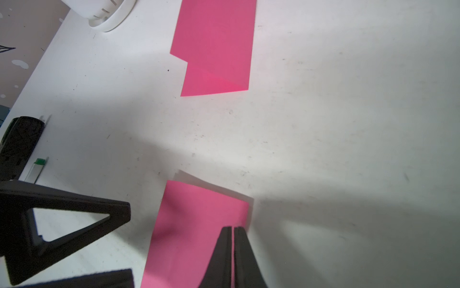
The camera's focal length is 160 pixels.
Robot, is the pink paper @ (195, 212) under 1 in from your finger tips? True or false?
false
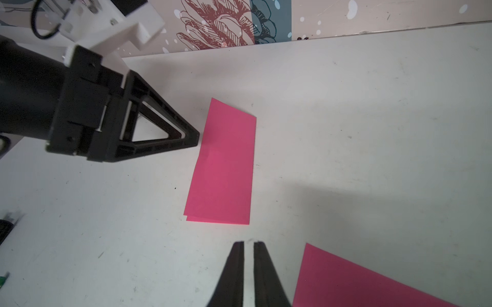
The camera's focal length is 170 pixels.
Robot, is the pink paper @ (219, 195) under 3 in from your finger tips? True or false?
false
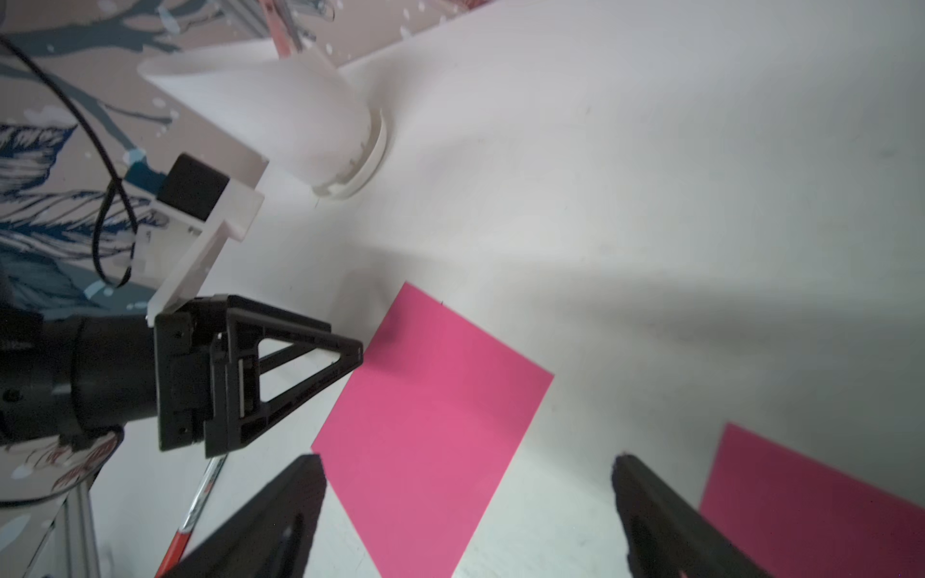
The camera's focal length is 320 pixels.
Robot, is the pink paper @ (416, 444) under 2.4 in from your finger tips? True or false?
false
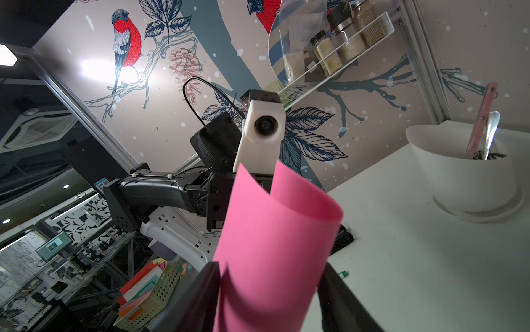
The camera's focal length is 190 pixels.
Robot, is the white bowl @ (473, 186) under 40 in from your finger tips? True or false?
true
